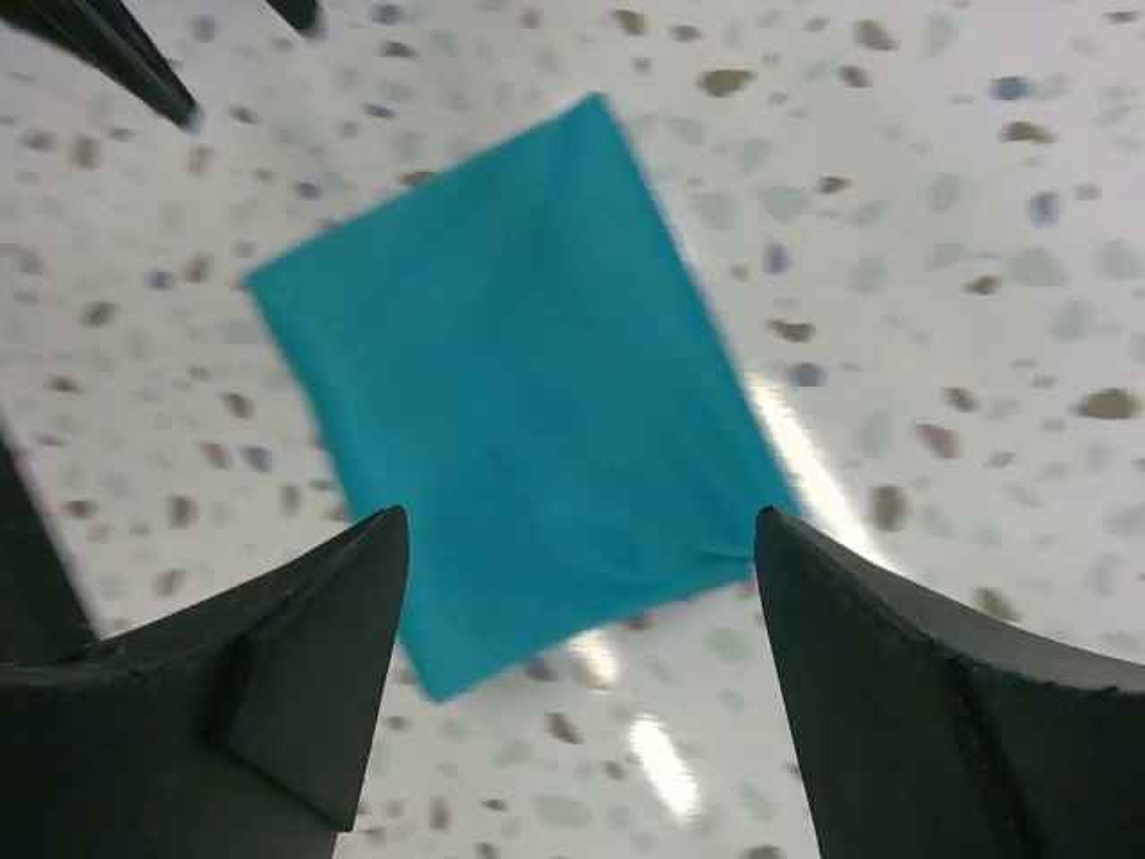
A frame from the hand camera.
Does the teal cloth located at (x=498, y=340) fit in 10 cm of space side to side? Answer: no
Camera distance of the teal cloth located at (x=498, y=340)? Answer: About 0.347 m from the camera.
